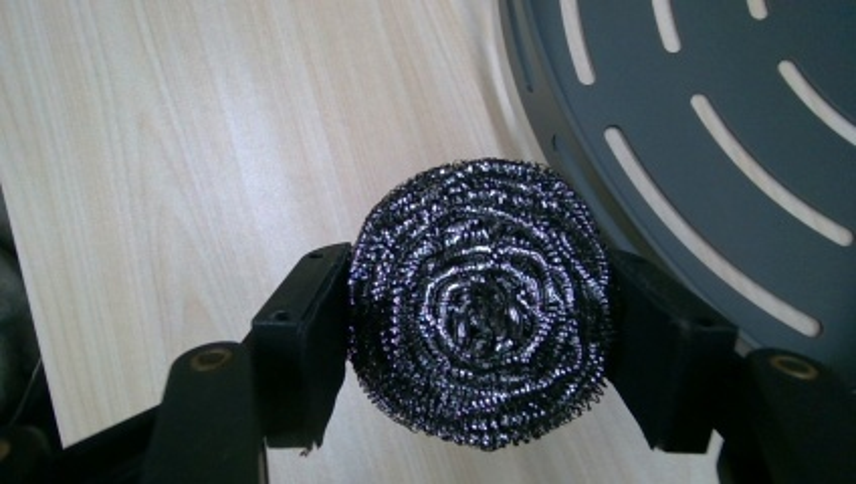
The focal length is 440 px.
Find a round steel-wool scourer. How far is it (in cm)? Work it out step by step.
Position in the image: (479, 281)
Endpoints: (352, 304), (608, 304)
Span in pixels = 608 − 352 = 256 px
True span ≈ 4.4 cm
Depth = focal length × true span ÷ span in pixels = 440 × 4.4 ÷ 256 = 7.6 cm
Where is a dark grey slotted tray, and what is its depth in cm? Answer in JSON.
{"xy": [766, 261], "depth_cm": 18.2}
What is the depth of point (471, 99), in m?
0.194
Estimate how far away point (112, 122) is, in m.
0.199
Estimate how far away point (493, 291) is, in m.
0.070
